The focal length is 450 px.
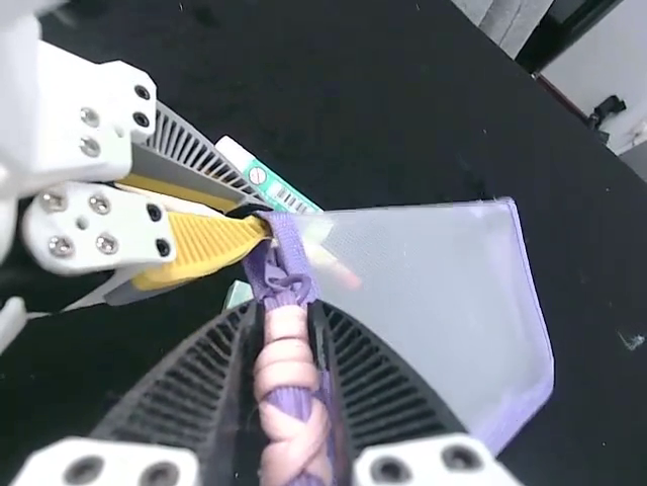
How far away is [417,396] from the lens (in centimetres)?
8.8

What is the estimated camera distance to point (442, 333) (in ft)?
0.839

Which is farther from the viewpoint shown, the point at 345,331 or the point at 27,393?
the point at 27,393

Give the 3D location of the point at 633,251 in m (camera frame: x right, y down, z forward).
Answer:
(0.244, 0.006, 0.369)

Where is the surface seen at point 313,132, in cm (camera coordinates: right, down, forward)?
(-1.1, -7.3, 29.7)

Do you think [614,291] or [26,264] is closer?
[26,264]

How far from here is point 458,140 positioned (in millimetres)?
342

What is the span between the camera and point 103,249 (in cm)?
10.8

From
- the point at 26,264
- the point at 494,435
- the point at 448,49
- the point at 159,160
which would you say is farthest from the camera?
the point at 448,49

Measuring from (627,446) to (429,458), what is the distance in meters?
0.299

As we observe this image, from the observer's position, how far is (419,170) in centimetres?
31.8

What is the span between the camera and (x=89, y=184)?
111 mm

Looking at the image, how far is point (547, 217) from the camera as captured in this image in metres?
0.347

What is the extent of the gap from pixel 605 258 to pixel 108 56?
14.62 inches

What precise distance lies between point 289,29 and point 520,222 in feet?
0.706

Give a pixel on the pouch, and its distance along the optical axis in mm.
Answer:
(435, 293), 261 mm

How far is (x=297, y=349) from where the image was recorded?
0.372 feet

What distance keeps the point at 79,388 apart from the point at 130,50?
192 mm
